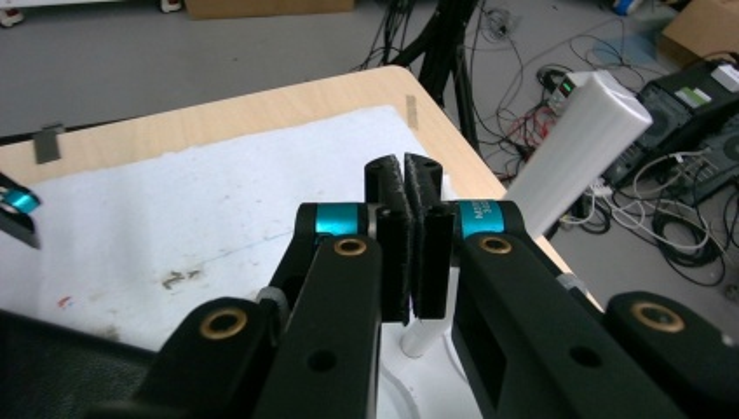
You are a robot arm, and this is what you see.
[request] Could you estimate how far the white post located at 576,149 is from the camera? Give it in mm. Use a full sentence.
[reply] The white post located at 576,149 is at a depth of 111 millimetres.
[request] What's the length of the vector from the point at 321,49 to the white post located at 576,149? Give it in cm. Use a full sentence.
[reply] The white post located at 576,149 lies at a distance from the point at 321,49 of about 160.4 centimetres.
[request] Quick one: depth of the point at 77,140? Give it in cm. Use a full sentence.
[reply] The distance between the lens and the point at 77,140 is 40.6 centimetres.
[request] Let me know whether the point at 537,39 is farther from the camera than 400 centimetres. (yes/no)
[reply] No
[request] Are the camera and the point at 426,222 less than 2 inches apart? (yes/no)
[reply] No
